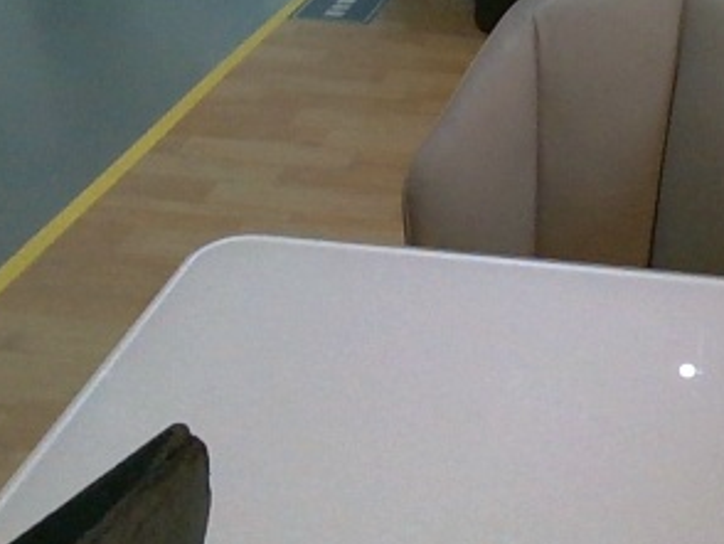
Q: Please tell me the depth of pixel (582, 124) as seen from the camera. In inches, please. No need to be exact.
A: 34
Q: Compute the depth of the table at (471, 468) in camera coordinates. In inches, please. No need to be exact.
A: 24
